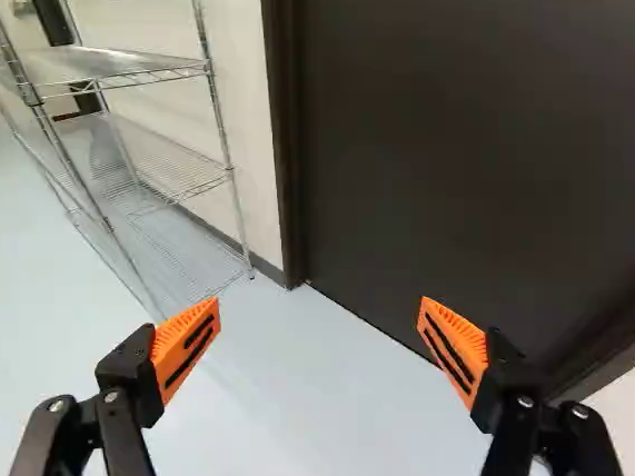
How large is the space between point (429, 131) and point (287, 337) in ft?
2.82

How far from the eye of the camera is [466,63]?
0.51 metres

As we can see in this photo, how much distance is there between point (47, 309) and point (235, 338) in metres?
0.85

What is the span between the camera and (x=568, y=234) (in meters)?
0.54

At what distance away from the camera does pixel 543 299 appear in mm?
635

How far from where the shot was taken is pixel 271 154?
844 mm

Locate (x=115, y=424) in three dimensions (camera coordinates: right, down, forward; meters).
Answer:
(-0.073, 0.067, 0.091)

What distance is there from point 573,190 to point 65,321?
5.536 ft

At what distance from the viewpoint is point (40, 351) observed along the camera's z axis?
37.37 inches

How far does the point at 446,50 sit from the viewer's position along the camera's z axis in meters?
0.52

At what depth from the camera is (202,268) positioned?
1.32 metres

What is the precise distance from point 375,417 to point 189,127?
50.24 inches

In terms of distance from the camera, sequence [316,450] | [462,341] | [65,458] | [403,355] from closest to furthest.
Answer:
1. [65,458]
2. [462,341]
3. [316,450]
4. [403,355]

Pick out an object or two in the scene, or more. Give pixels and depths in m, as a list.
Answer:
- floor (304, 413): 0.833 m

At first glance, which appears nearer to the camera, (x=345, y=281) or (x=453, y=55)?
(x=453, y=55)

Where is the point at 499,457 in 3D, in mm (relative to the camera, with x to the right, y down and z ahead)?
(59, 72, 83)

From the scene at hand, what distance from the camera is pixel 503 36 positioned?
462 mm

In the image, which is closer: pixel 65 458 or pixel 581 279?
pixel 65 458
